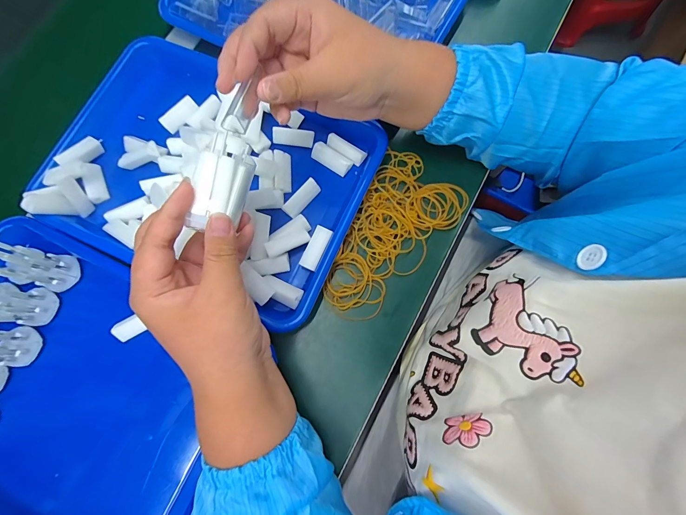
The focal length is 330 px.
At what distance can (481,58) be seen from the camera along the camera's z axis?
0.958 ft

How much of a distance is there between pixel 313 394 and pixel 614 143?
13.75 inches

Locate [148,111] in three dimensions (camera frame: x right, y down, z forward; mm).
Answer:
(-232, -175, 396)

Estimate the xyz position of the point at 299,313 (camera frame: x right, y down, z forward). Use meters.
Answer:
(-0.042, 0.055, 0.323)

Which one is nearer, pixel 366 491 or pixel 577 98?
pixel 577 98

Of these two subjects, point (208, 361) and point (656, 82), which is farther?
point (656, 82)

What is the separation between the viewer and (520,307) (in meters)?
0.241

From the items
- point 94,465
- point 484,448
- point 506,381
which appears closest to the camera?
point 484,448

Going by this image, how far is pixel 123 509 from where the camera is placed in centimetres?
33.9

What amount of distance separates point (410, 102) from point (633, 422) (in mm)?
274

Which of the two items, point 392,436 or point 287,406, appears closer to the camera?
point 287,406

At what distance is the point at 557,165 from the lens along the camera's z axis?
344 millimetres

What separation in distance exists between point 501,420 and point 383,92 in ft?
0.884

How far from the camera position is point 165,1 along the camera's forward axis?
1.306ft

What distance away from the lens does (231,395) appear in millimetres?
234

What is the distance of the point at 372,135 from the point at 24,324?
40.4cm

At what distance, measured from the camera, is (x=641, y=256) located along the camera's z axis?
0.196m

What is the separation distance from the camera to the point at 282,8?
234 mm

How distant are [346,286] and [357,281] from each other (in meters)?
0.012

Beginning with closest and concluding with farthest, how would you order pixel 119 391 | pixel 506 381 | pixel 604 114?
pixel 506 381
pixel 604 114
pixel 119 391

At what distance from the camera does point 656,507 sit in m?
0.154

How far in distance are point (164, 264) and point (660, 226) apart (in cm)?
30.9

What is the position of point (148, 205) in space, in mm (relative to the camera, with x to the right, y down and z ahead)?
(-205, -54, 348)
